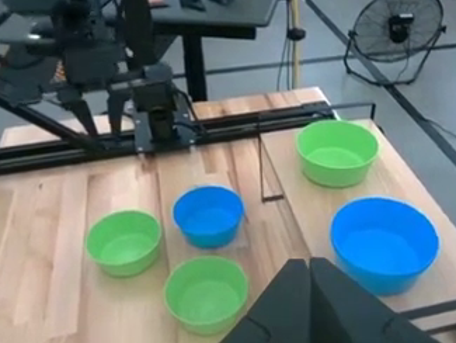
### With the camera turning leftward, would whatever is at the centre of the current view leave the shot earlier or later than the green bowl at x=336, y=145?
later

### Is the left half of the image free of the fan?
yes

